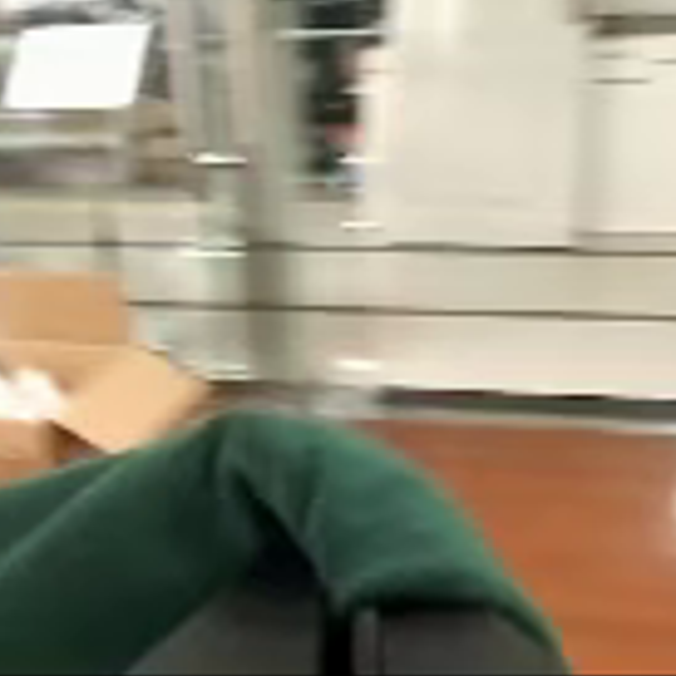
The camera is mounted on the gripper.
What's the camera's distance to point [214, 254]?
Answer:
Close to 56.3in.
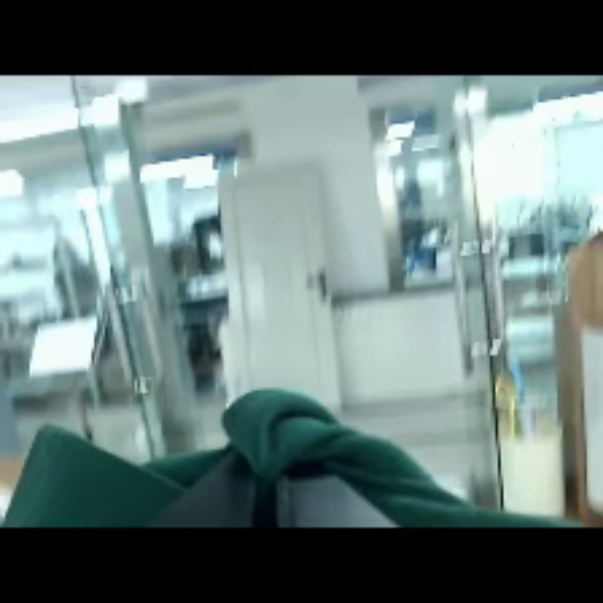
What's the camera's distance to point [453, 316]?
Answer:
Close to 64.3in.
